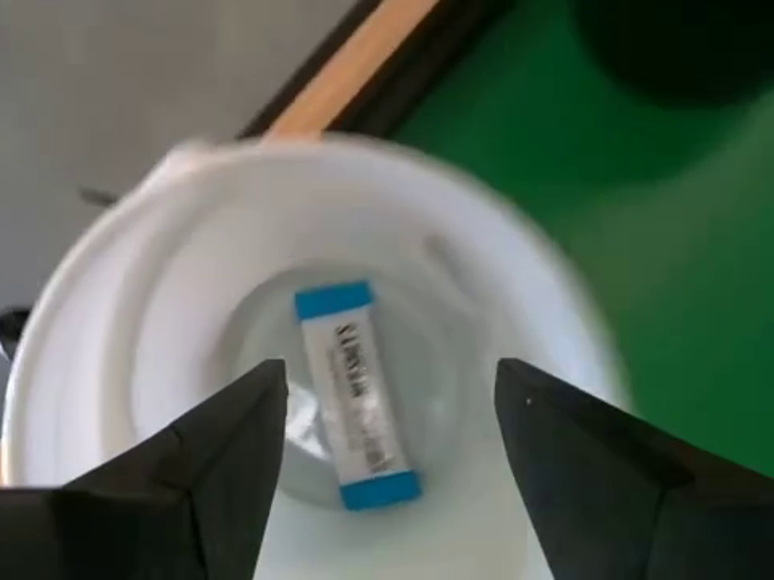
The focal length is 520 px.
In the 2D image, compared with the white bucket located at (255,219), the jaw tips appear lower.
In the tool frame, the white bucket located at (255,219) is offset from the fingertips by 41 mm to the left, 20 mm up and 71 mm forward.
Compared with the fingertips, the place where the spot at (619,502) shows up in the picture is lower.
